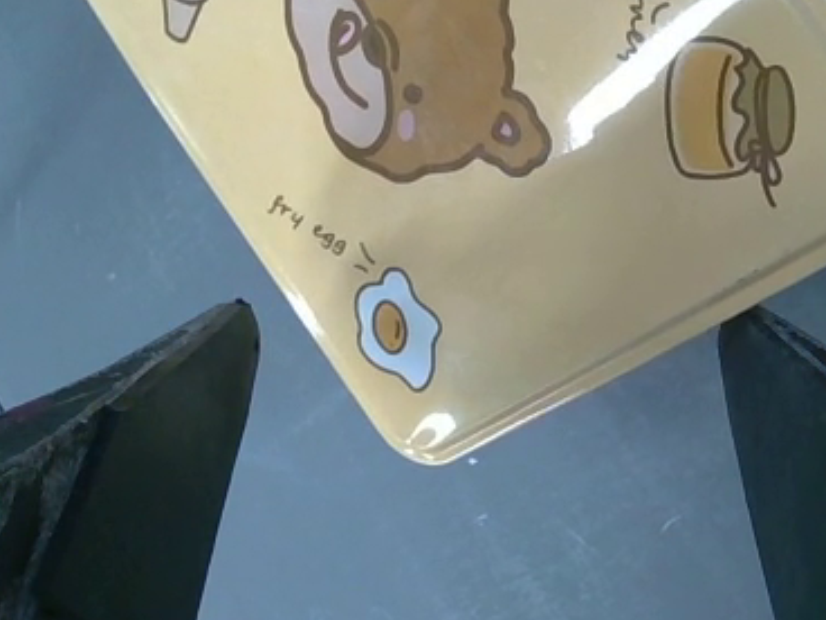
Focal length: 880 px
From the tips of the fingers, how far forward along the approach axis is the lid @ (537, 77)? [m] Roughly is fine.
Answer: About 0.02 meters along the axis.
